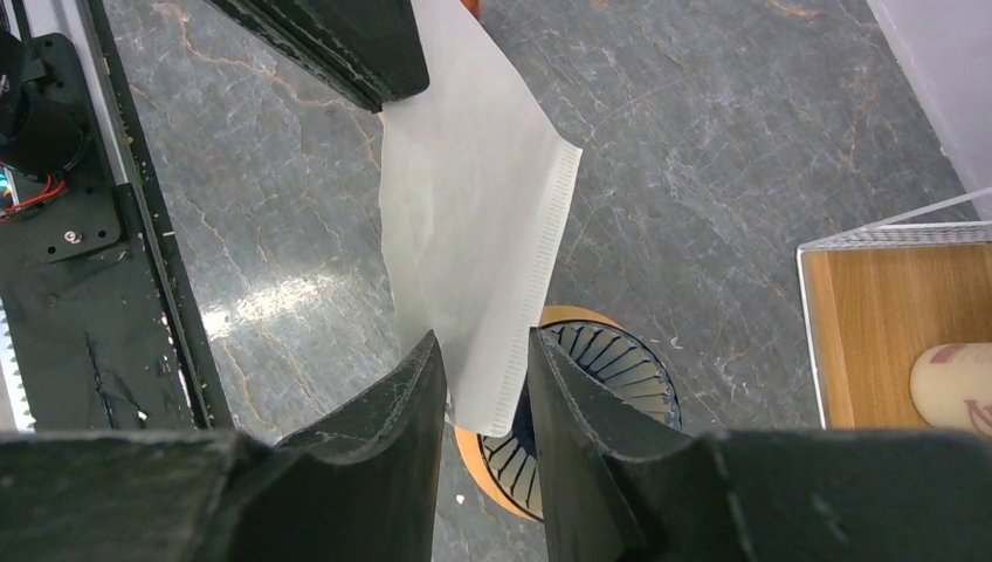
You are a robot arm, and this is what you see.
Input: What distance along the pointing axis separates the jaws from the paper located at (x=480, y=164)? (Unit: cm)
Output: 3.6 centimetres
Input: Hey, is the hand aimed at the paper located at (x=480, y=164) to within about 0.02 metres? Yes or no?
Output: no
